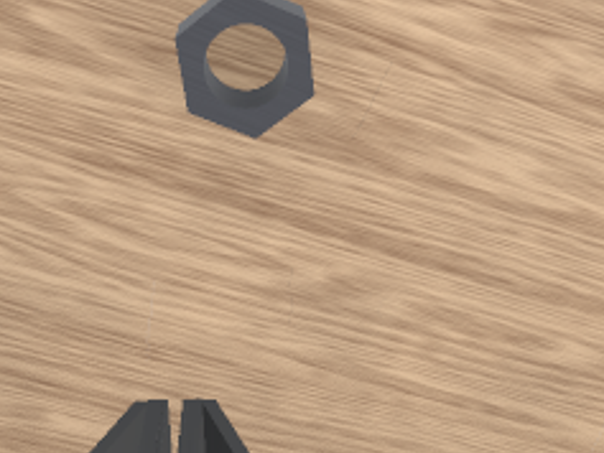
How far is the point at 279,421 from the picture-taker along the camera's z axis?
331mm

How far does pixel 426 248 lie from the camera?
0.303m

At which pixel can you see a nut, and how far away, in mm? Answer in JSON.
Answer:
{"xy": [258, 100], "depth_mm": 262}

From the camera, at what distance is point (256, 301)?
1.010 ft

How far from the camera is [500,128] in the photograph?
286mm

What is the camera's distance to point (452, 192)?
11.60 inches

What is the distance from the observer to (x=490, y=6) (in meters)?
0.269
